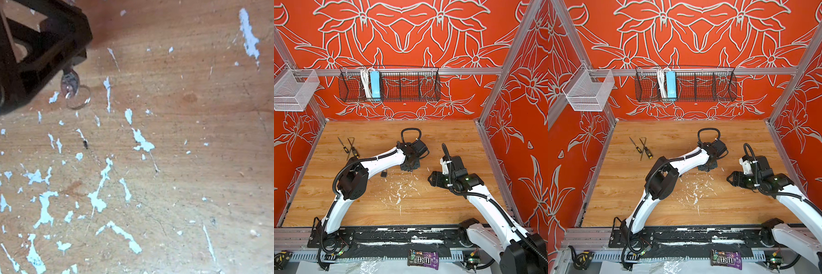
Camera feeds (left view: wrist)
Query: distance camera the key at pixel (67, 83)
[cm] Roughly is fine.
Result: Approx. 25 cm
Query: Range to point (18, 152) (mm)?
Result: Approx. 298 mm
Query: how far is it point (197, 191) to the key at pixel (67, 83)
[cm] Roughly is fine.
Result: Approx. 12 cm
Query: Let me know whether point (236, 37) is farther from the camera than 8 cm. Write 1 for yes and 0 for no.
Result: 1
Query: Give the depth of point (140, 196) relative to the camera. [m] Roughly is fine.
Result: Approx. 0.23 m
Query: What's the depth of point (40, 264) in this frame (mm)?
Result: Approx. 277 mm
